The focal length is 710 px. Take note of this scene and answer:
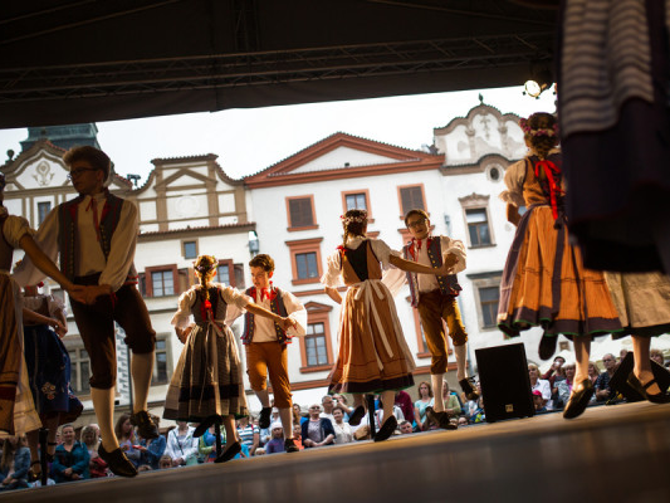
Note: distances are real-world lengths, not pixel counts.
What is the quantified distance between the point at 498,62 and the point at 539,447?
703 cm

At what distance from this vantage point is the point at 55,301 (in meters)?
6.02

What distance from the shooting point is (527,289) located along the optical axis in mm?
3649

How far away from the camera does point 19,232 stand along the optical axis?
3.42m

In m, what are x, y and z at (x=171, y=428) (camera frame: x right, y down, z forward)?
(-2.12, 2.29, 9.19)

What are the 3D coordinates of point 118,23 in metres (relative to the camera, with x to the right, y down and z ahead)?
(-2.23, -2.35, 7.30)

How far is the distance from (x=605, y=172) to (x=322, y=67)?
22.4 ft

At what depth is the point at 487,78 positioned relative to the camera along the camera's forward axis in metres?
8.39

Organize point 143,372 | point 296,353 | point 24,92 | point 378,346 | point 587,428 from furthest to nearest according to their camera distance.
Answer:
point 296,353
point 24,92
point 378,346
point 143,372
point 587,428

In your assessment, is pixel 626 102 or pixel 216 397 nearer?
pixel 626 102

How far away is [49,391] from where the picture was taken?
17.8 feet

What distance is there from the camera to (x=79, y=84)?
767cm

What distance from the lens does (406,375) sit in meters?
4.64

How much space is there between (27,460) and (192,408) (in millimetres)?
2504

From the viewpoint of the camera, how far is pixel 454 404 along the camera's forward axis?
9173 millimetres

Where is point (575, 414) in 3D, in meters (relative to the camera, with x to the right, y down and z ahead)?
(1.16, 0.79, 3.41)

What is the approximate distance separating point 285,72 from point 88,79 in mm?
2171

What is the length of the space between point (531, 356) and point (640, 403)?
17779 mm

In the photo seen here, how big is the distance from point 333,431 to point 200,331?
3.38 m

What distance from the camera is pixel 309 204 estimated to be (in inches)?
897

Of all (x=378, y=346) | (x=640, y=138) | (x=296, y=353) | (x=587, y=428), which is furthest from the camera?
(x=296, y=353)

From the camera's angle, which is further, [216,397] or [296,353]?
[296,353]

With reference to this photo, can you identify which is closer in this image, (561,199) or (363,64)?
(561,199)
